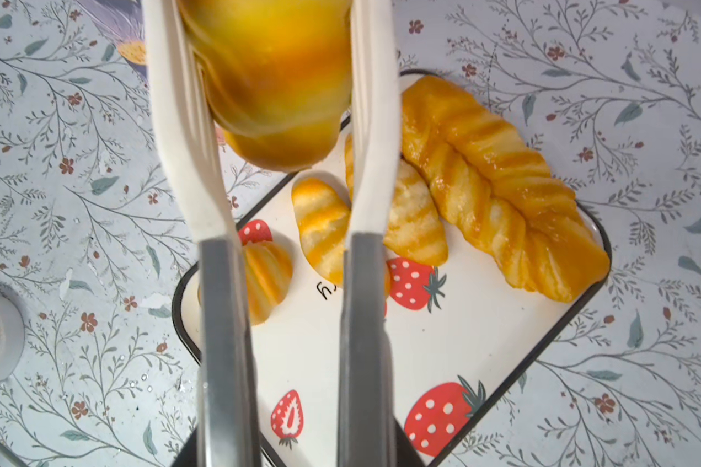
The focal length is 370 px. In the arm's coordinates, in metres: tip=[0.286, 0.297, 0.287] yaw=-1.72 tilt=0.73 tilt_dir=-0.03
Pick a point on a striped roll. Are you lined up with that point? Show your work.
Striped roll: pixel (267, 26)
Going straight down, the gripper lands at: (330, 353)
Gap right in the picture: about -0.006 m
Gap up in the picture: about 0.093 m
Picture right, in the arm's axes = (cos(yaw), sin(yaw)) = (cos(-1.72), sin(-1.72)) = (-0.149, -0.989)
Picture up, in the arm's axes = (-sin(yaw), cos(yaw)) = (0.989, -0.149)
Move = gap right * picture right + gap up * picture up = -0.006 * (-0.149, -0.989) + 0.093 * (0.989, -0.149) = (0.093, -0.008) m
Target = tip + move = (0.286, 0.297) + (0.093, -0.008) = (0.379, 0.289) m
Length of the move = sqrt(0.093^2 + (-0.008)^2) = 0.093 m
Lined up (within 0.02 m)? 0.093 >= 0.02, so no
